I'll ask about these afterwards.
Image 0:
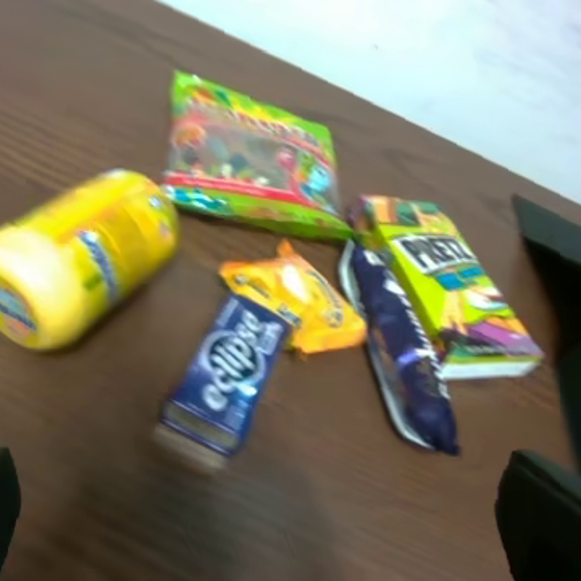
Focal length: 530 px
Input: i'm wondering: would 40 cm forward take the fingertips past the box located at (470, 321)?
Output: yep
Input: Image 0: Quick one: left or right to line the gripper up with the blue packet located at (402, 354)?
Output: right
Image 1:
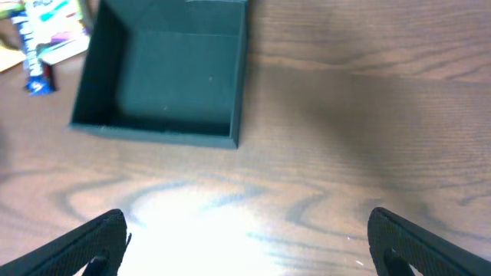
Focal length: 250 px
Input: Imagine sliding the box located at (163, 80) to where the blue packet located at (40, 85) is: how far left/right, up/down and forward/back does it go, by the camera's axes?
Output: 17.8 cm left, 0.9 cm down, 1.4 cm back
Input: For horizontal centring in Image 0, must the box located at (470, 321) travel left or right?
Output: left
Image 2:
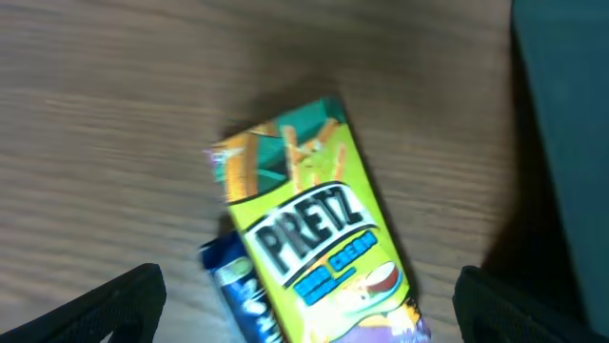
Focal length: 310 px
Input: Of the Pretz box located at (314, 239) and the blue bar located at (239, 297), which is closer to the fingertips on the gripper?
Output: the Pretz box
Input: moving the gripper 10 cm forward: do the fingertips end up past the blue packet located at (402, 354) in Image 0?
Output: nope
